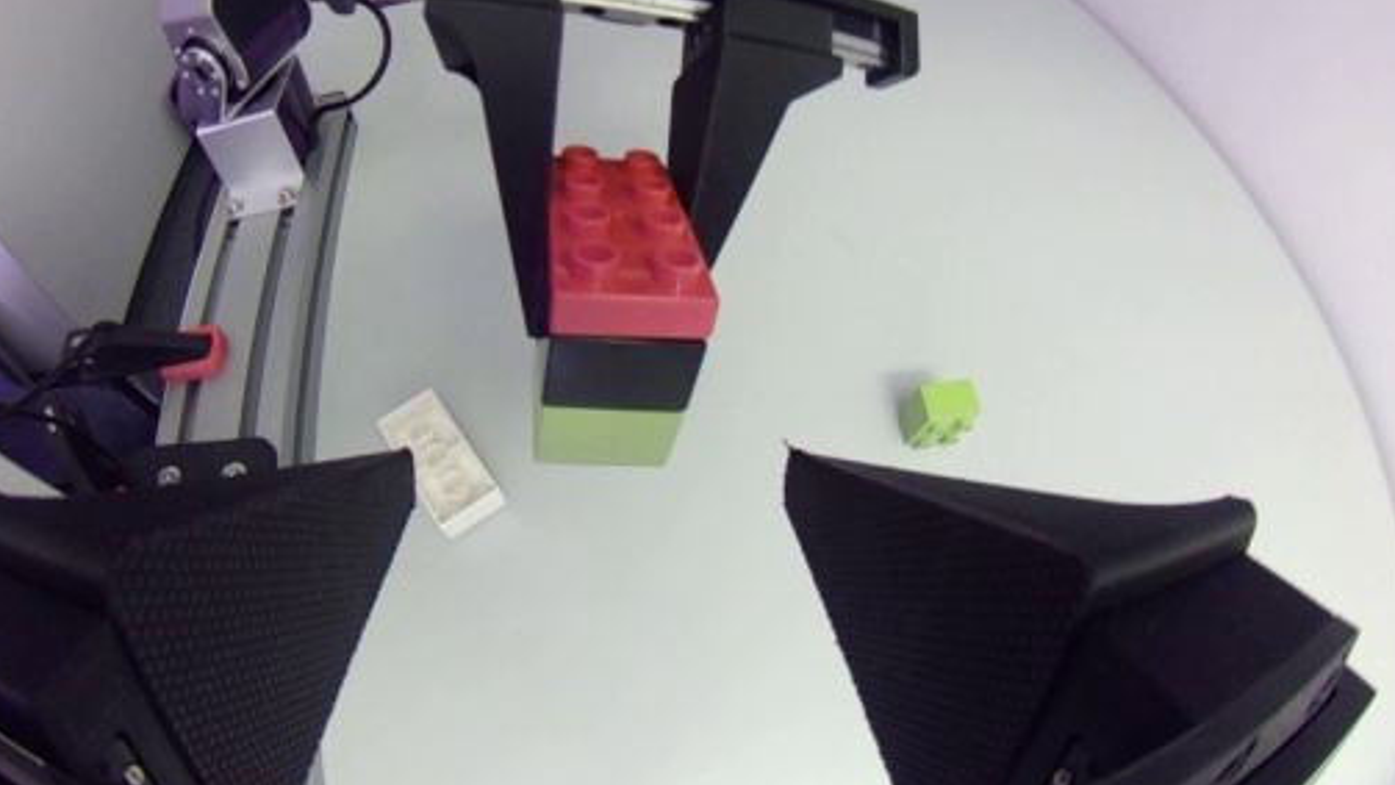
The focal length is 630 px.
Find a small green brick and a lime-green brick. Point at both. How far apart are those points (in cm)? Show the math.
Small green brick: at (941, 414), depth ≈ 26.5 cm
Lime-green brick: at (611, 425), depth ≈ 13.3 cm
Difference in the image plane ≈ 15.8 cm
Depth difference = 26.5 - 13.3 = 13.2 cm
Distance = √(difference in the image plane² + depth difference²) = √(15.8² + 13.2²) = 20.6 cm
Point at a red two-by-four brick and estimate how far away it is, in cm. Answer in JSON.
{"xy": [633, 248], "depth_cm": 12.8}
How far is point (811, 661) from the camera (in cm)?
23.3
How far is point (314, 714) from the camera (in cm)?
6.7
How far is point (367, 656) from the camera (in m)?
0.238
